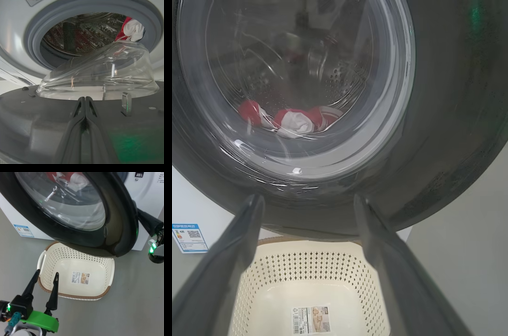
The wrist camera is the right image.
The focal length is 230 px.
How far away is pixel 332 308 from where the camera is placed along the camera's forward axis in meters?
0.503

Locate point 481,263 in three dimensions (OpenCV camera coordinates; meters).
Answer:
(0.366, 0.250, 0.641)

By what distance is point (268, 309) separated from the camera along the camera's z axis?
0.481 metres

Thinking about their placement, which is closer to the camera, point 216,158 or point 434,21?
point 434,21

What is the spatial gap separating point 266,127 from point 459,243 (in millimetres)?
613

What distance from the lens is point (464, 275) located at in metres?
0.606

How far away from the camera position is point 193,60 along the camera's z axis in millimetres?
302

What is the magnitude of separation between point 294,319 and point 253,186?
30.8 cm

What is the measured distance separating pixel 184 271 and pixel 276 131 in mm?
430

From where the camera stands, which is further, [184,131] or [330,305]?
[330,305]

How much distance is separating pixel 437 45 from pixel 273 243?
17.39 inches

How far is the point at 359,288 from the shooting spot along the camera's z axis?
1.704 ft

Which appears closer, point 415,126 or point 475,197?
point 415,126

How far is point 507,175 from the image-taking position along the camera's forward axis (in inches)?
38.75

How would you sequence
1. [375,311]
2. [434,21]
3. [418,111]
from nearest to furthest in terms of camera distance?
[434,21], [418,111], [375,311]

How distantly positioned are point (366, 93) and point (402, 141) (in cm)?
10.0

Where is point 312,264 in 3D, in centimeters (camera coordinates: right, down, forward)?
(-6.4, 22.1, 52.2)

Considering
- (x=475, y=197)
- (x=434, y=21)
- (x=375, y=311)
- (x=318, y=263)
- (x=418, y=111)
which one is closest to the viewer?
(x=434, y=21)

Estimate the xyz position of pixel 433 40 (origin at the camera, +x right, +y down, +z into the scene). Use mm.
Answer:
(117, -160, 296)

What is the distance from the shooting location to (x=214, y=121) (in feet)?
1.152

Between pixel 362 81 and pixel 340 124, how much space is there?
0.084 metres

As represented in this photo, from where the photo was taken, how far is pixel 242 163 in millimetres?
376

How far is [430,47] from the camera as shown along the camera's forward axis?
300mm
